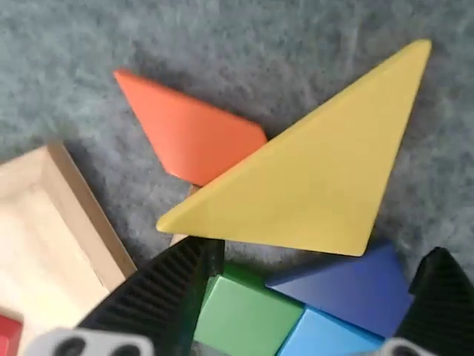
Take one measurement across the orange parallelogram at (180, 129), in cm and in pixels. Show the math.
True span ~ 2.7 cm
Endpoints: (164, 169), (193, 97)
Span in pixels = sqrt((193 - 164)**2 + (169 - 97)**2) = 78 px
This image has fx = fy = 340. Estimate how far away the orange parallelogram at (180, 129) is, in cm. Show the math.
Depth = focal length * true span / span in pixels = 340 * 2.7 / 78 = 11.8 cm
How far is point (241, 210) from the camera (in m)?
0.119
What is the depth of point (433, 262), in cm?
10.4
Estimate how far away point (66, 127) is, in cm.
11.6
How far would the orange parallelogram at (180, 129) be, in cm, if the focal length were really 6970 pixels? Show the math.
Depth = focal length * true span / span in pixels = 6970 * 2.7 / 78 = 241.3 cm
